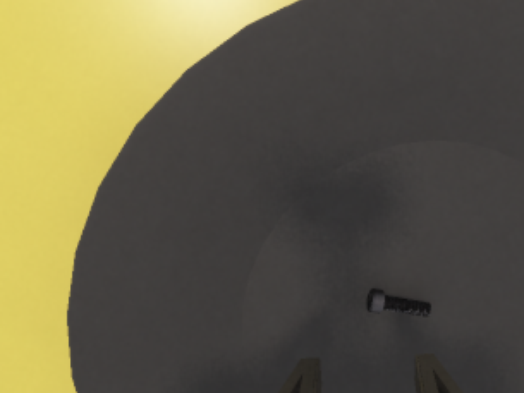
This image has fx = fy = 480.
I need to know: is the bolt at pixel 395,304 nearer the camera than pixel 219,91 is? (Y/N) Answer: N
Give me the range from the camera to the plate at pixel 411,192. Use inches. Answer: 6.9in
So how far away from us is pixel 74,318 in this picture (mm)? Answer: 171mm
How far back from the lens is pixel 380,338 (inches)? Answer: 7.5in
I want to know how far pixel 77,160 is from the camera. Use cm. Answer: 18.0cm
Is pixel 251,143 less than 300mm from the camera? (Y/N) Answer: Y
